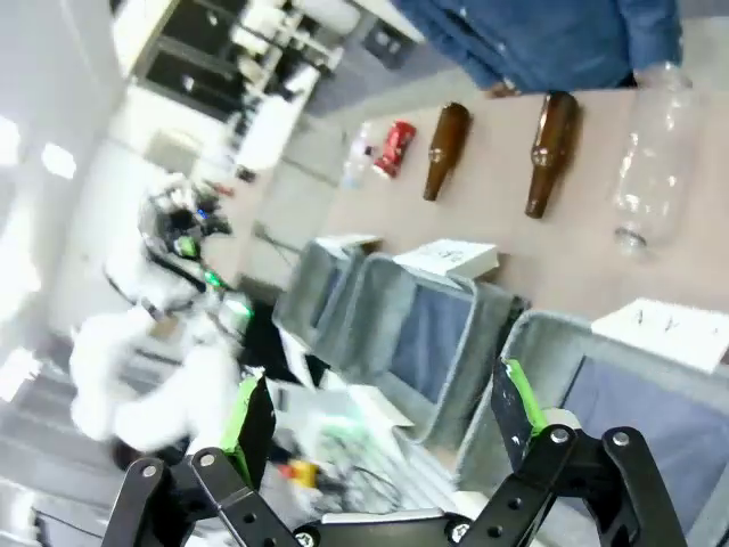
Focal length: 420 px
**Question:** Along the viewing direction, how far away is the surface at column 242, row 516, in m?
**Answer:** 0.077 m

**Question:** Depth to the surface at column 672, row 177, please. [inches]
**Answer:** 13.5 in

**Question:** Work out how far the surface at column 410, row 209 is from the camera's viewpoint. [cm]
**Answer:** 80.0 cm

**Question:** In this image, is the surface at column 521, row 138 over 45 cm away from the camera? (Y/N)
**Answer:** Y

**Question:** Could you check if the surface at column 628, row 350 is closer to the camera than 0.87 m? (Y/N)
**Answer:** Y

